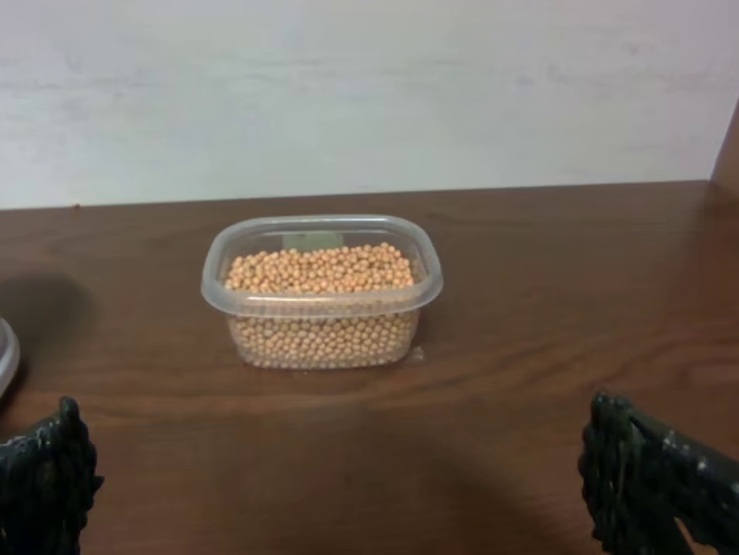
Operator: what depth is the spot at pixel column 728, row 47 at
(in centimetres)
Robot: 59.9
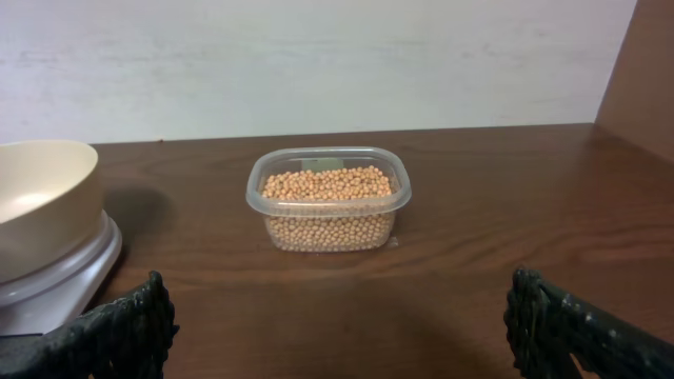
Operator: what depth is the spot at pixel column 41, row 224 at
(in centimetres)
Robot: 25.4
